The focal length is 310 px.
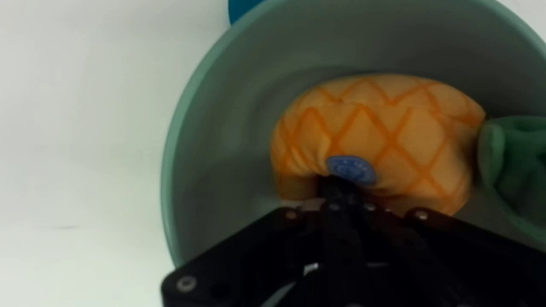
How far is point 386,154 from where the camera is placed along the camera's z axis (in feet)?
0.469

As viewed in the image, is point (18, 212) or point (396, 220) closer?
point (396, 220)

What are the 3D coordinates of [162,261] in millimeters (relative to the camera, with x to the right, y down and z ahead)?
(-72, 69, 203)

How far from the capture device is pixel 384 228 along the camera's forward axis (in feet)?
0.347

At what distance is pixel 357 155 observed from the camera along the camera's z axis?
14.6 centimetres

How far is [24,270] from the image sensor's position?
20.0cm

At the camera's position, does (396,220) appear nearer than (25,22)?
Yes

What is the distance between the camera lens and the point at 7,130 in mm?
197

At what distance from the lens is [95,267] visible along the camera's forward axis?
20.1 cm

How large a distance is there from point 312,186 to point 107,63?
150 mm

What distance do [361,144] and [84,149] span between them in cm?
17.0

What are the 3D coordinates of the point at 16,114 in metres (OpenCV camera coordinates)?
(-0.162, -0.025, 0.197)

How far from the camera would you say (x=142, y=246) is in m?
0.202

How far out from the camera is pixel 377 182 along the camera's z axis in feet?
0.478

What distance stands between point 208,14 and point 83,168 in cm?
12.6

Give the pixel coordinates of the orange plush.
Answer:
(379, 132)

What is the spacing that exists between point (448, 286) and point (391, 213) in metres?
0.050
